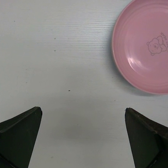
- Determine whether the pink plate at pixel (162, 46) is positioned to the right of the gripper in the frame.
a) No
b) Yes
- b) Yes
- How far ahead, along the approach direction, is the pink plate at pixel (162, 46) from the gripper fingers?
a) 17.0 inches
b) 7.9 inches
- b) 7.9 inches
